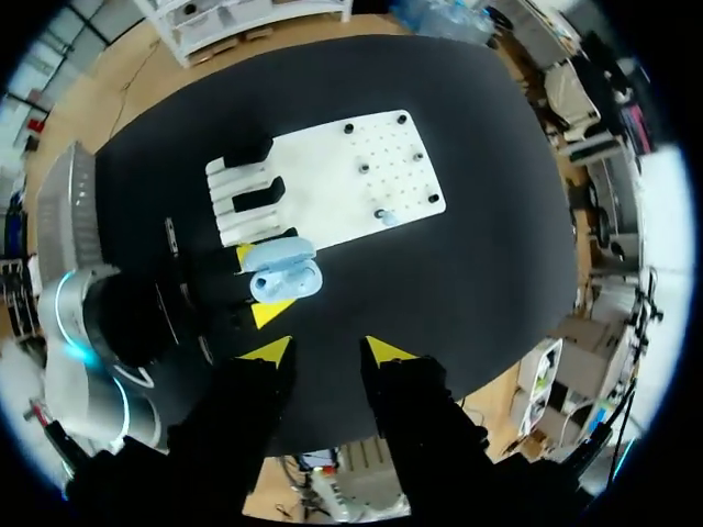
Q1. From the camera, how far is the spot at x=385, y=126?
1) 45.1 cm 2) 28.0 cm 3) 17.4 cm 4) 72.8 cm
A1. 2

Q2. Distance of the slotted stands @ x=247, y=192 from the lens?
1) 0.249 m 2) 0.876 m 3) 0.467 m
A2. 1

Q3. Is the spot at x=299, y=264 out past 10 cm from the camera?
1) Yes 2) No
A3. 1

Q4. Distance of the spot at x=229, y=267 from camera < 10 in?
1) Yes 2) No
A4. 1

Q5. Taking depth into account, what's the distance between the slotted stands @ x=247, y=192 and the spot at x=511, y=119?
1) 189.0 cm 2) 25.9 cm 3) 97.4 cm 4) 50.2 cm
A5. 4

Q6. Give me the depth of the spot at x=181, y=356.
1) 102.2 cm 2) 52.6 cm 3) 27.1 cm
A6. 3

